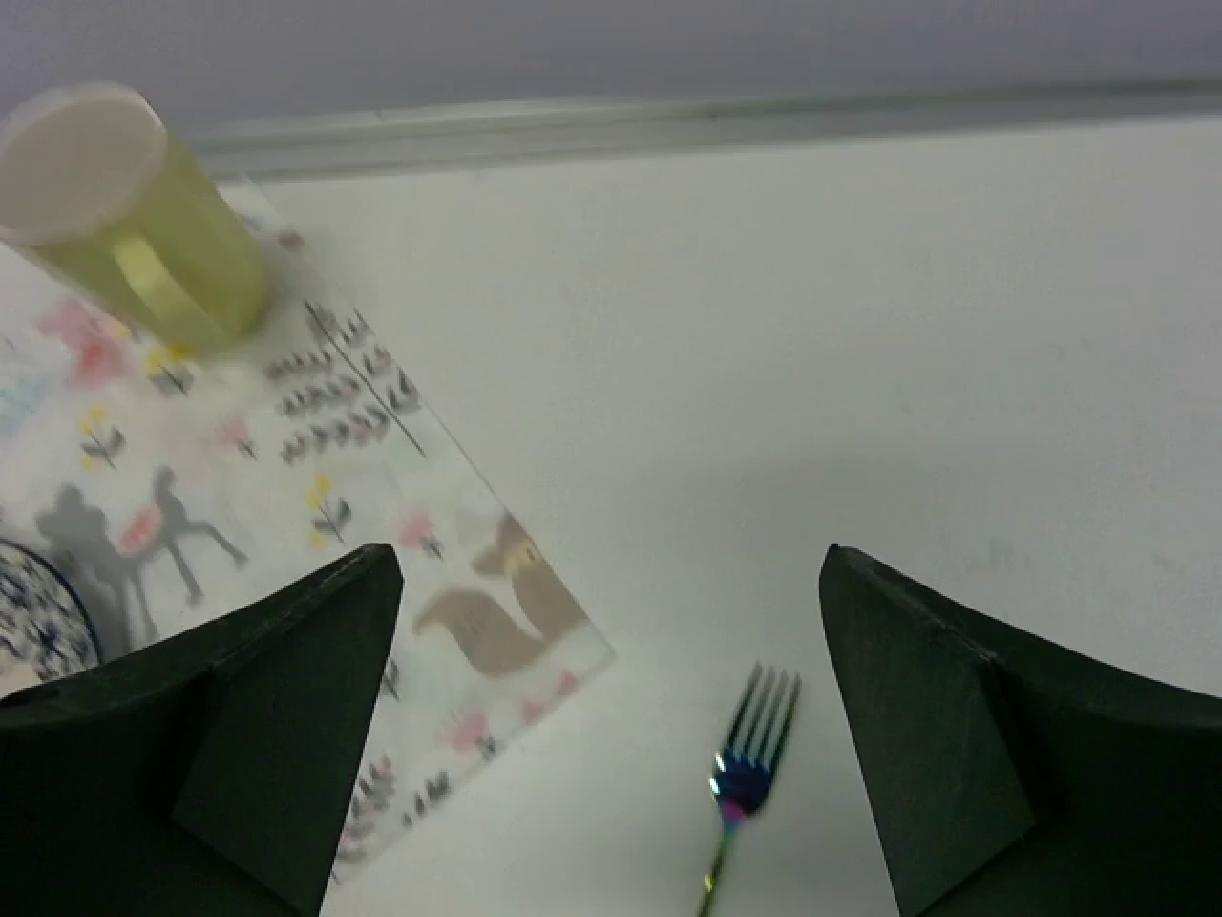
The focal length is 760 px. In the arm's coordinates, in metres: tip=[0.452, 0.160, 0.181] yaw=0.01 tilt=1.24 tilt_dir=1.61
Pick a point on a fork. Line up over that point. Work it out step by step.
Fork: at (745, 755)
Where the gripper would land: (651, 665)
Offset right in the image ~ 0.036 m
Offset up in the image ~ -0.035 m
Image right, in the arm's axes = (cos(yaw), sin(yaw)) = (cos(0.01), sin(0.01)) = (1.000, 0.010)
Image up, in the arm's axes = (-sin(yaw), cos(yaw)) = (-0.010, 1.000)
Move = offset right * image right + offset up * image up = 0.036 * (1.000, 0.010) + (-0.035) * (-0.010, 1.000) = (0.036, -0.035) m
Target = tip + move = (0.452, 0.160) + (0.036, -0.035) = (0.488, 0.125) m
Length of the move = sqrt(0.036**2 + (-0.035)**2) = 0.050 m
Lined up already (within 0.02 m)? 0.050 >= 0.02, so no
